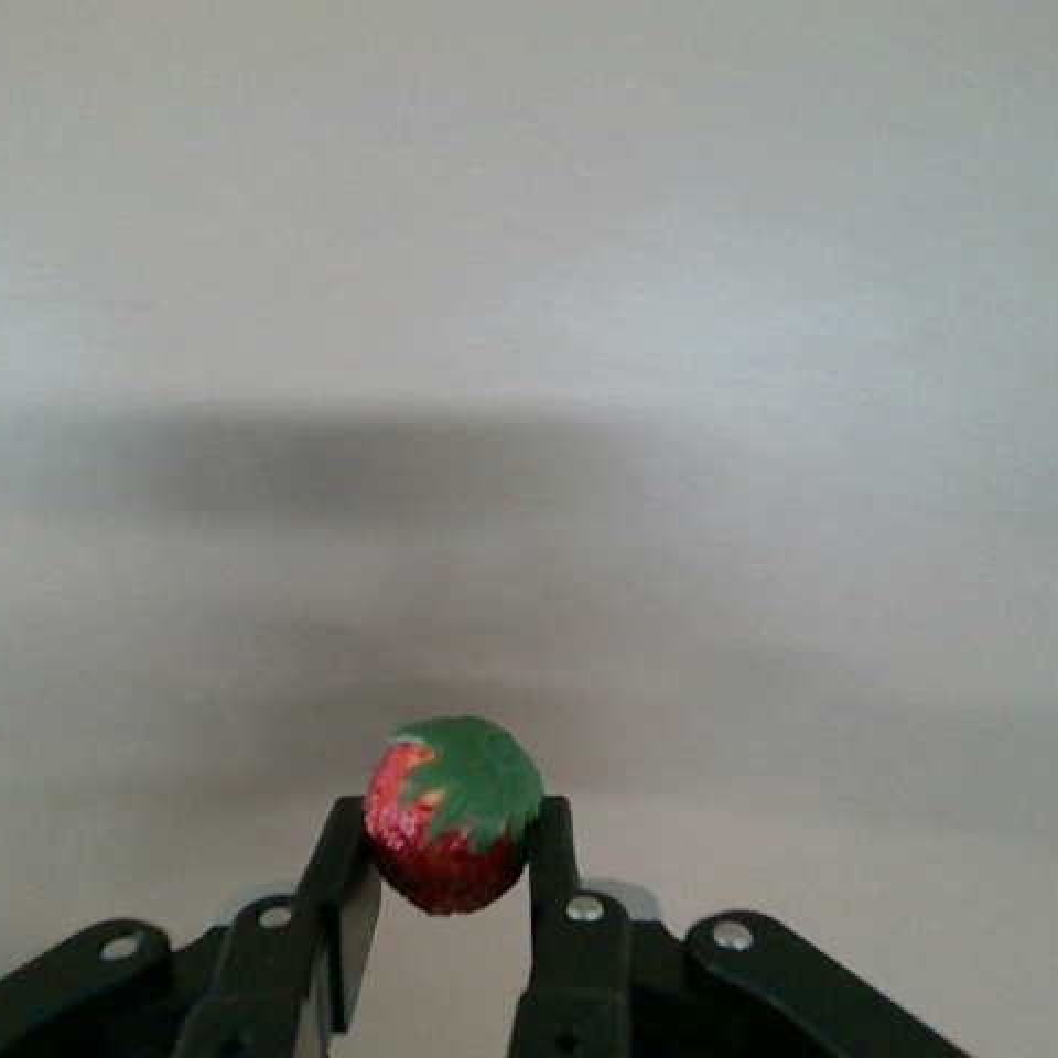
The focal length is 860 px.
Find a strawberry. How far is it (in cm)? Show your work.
Location: (455, 787)
Edges: (422, 909), (476, 717)
Size in pixels = sqrt((476 - 422)^2 + (909 - 717)^2) = 199 px
Real size ≈ 3.1 cm
Distance from the camera = focal length * real size / size in pixels = 860 * 3.1 / 199 = 13.4 cm
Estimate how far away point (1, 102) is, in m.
0.23
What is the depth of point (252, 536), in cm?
24.0
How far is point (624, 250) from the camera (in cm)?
22.1
